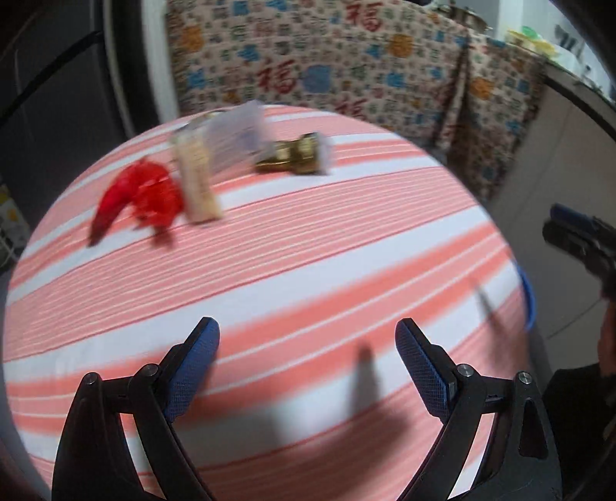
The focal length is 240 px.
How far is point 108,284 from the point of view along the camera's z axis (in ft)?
0.503

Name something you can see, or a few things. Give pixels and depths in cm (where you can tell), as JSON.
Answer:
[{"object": "round table", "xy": [308, 270], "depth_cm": 17.3}, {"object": "crumpled red wrapper", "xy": [142, 197], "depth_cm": 17.5}, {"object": "clear plastic bag", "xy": [239, 134]}, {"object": "patterned cloth", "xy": [346, 69], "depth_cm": 54.5}, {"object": "pale upright packet", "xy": [196, 177], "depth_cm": 17.7}]

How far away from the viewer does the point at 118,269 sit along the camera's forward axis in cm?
16.3

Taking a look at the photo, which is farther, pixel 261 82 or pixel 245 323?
pixel 261 82

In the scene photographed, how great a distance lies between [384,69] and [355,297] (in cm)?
75.8

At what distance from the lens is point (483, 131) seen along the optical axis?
21.88 inches

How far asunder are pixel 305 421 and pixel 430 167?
328 mm

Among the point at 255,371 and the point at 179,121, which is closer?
the point at 255,371

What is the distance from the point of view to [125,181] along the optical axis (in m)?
0.190

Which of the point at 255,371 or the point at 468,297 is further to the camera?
the point at 468,297

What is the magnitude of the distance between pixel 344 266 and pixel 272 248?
5.7cm

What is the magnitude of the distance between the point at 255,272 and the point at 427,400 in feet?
0.451

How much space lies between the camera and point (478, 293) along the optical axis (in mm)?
165

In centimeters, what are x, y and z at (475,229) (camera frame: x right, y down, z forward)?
(18.7, -2.8, 21.4)

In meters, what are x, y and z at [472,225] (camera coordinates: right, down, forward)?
(0.185, -0.033, 0.217)

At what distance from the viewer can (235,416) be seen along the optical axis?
4.29 inches

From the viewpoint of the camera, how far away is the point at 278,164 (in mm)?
240

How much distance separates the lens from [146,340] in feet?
0.430
